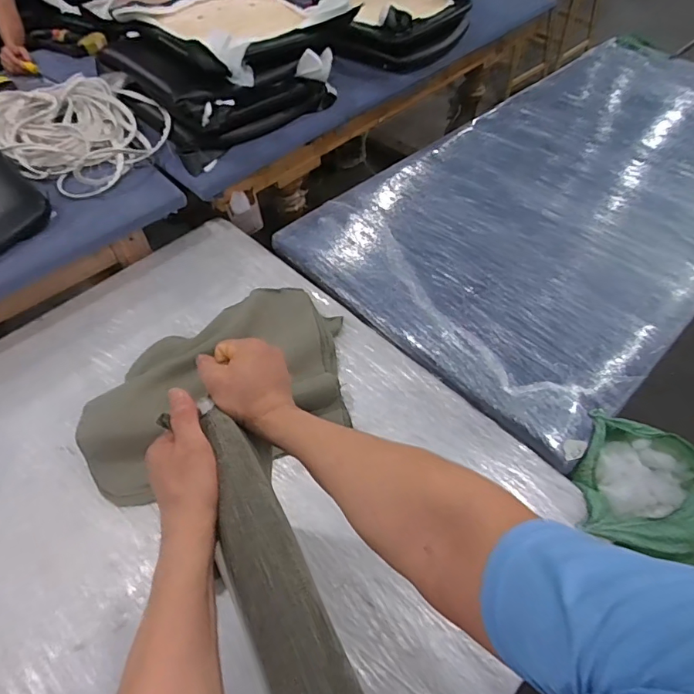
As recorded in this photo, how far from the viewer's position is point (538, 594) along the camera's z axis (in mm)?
265

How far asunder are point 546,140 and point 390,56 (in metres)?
0.554

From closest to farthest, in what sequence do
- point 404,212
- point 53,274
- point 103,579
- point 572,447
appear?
point 103,579 → point 572,447 → point 53,274 → point 404,212

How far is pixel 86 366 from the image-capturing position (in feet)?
3.436

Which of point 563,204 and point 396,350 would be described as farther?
point 563,204

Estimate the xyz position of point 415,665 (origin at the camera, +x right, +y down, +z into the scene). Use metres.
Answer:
(0.105, 0.478, 0.707)

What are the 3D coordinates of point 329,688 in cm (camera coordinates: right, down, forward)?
(-1.2, 24.2, 33.5)

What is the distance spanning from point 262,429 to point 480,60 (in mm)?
1847

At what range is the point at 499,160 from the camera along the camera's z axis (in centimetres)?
145.8

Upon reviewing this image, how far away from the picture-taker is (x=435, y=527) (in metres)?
0.355

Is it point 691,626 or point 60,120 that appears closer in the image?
point 691,626

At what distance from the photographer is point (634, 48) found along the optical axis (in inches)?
70.17

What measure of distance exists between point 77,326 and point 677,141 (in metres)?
1.811

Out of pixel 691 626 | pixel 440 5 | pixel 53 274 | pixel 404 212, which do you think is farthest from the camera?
pixel 440 5

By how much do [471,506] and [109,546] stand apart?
0.717 metres

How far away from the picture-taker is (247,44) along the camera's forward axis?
1.206 meters

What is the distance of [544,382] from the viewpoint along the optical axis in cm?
95.6

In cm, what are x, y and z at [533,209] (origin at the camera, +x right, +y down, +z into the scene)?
(51.8, -38.0, 129.8)

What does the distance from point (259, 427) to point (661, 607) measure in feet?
1.188

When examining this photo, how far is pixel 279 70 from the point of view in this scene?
1276mm

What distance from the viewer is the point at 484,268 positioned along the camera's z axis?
115.6 cm

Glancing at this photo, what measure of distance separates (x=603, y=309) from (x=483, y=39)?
1.178 metres
